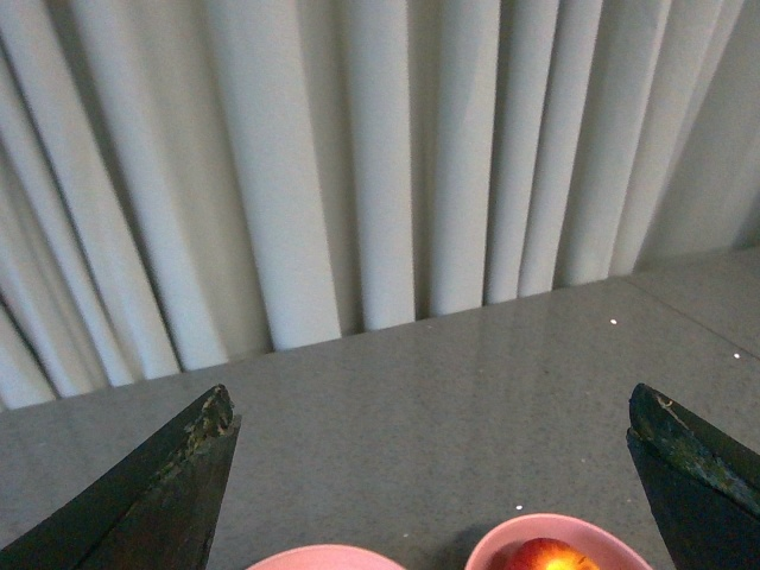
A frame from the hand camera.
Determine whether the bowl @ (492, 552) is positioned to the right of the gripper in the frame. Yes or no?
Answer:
Yes
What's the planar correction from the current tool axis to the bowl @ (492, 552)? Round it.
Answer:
7 centimeters to the right, then 26 centimeters down
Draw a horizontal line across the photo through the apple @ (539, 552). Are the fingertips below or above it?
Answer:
Above
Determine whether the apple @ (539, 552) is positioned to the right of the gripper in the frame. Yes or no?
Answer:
Yes
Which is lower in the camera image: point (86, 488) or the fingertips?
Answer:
Point (86, 488)
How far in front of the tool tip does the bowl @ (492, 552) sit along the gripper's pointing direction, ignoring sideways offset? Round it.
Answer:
About 12 centimeters
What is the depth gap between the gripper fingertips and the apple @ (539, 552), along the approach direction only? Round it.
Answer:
About 11 centimeters
